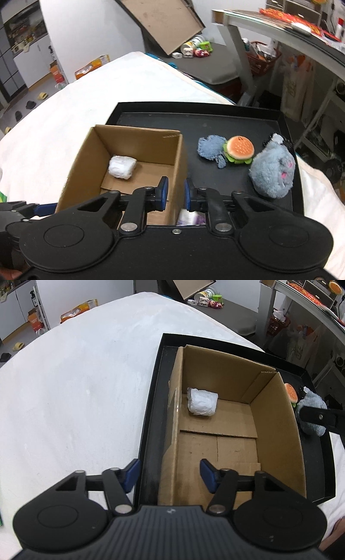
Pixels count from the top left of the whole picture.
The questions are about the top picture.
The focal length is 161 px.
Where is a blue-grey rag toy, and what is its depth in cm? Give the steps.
Location: (210, 148)
Edge pixels: (197, 152), (223, 151)
Apparent span = √((223 − 197)² + (152 − 151)²) = 26 px
Actual span ≈ 5.0 cm
Distance from the camera = focal length × actual span / apparent span = 161 × 5.0 / 26 = 31.0 cm
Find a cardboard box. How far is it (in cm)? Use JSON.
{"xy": [86, 163], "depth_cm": 22.8}
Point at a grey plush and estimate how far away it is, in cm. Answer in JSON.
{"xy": [274, 172], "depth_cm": 21.2}
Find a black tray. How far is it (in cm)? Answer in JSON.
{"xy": [237, 120], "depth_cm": 35.2}
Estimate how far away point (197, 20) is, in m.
0.71
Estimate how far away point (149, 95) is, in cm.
44.2
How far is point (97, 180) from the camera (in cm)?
25.9
